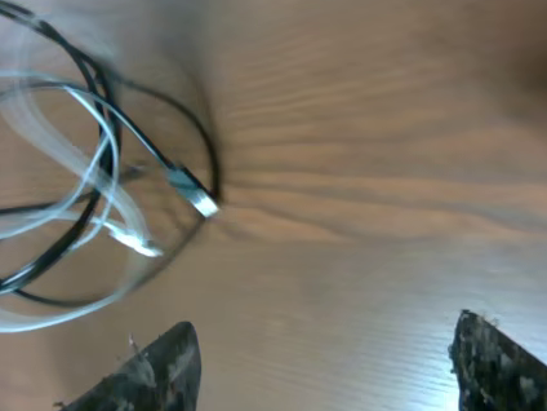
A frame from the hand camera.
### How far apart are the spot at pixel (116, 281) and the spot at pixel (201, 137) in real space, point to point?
17.0 cm

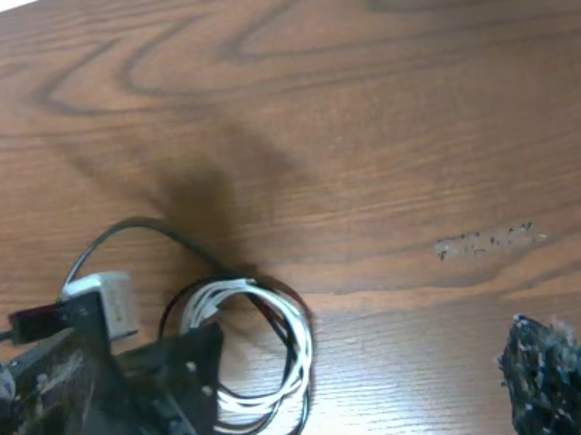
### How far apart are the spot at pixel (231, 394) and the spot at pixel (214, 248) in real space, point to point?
12.4 cm

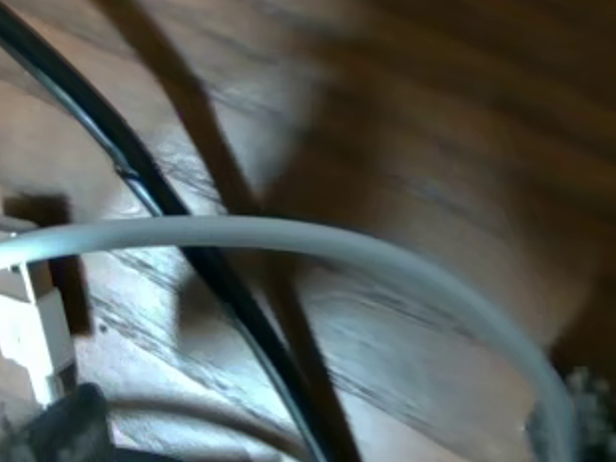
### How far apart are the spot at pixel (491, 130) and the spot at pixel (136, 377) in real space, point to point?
7.7 cm

